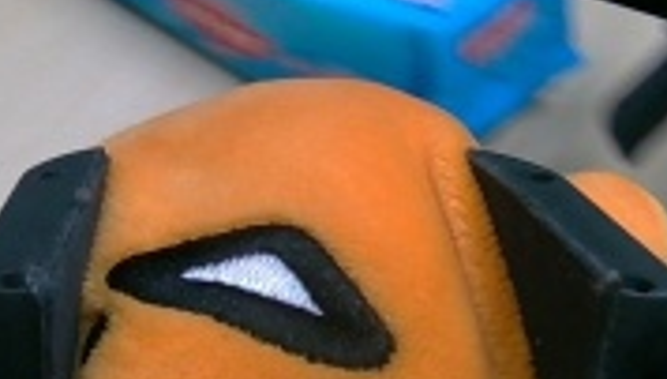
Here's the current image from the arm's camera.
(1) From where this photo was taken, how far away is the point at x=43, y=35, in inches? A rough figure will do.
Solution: 14 in
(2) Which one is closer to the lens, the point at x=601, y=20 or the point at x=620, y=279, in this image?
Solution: The point at x=620, y=279
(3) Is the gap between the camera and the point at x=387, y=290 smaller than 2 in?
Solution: No
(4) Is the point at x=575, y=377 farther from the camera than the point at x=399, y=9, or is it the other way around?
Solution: The point at x=399, y=9
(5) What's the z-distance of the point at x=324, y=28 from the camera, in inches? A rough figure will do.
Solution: 12 in
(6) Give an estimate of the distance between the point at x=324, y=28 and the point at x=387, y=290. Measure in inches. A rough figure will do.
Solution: 9 in
